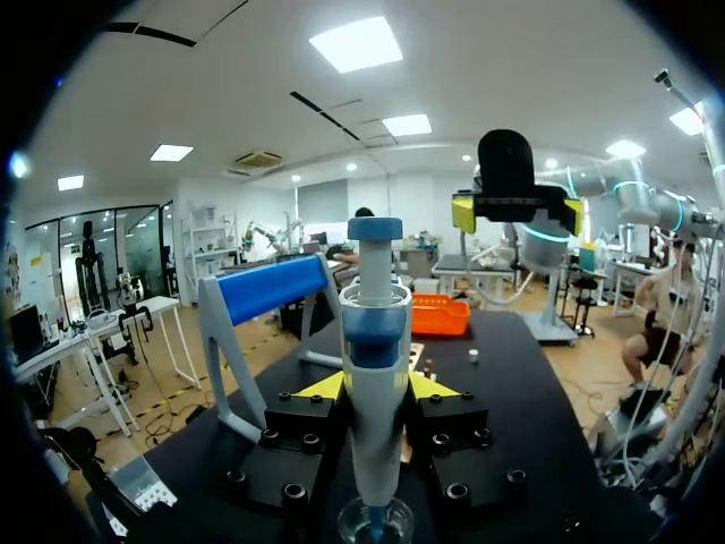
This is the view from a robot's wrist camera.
Query: From where this photo was taken, how far away is the surface at (485,237)?
Result: 5.01 metres
Query: does the surface at (475,247) sit further than 2 metres away from the lens
Yes or no?
Result: yes
Query: distance from camera to the surface at (352,268)?
Result: 2.92 metres
